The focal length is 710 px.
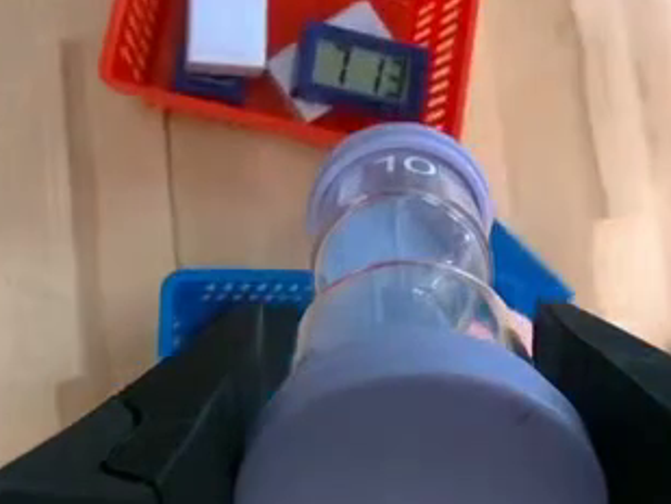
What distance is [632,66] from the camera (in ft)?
1.32

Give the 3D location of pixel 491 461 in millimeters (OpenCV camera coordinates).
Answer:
(17, 23, 77)

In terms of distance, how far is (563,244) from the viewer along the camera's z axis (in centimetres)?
38.2

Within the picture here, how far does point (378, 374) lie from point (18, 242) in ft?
0.92

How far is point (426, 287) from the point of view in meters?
0.10

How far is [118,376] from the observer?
322 mm

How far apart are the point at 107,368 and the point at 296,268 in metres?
0.10

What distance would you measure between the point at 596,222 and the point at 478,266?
302mm

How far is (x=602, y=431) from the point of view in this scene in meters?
0.08

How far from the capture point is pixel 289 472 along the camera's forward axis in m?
0.08

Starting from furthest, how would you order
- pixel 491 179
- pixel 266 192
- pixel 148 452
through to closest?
pixel 491 179 → pixel 266 192 → pixel 148 452

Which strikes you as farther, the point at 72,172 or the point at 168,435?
the point at 72,172

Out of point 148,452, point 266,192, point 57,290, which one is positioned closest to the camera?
point 148,452

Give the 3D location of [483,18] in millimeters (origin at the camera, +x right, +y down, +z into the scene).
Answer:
(81, -128, 382)

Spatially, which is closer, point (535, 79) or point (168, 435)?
point (168, 435)

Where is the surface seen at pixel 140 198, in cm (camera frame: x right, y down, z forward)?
(-9.1, -2.5, 33.0)

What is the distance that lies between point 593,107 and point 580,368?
343mm

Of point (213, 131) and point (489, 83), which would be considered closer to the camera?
point (213, 131)

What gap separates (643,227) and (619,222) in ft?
0.05

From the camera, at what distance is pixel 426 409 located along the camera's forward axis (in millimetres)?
76

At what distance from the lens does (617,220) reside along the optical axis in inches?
15.43

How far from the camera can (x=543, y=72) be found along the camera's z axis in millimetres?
388

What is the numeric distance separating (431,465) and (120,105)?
29.1 cm
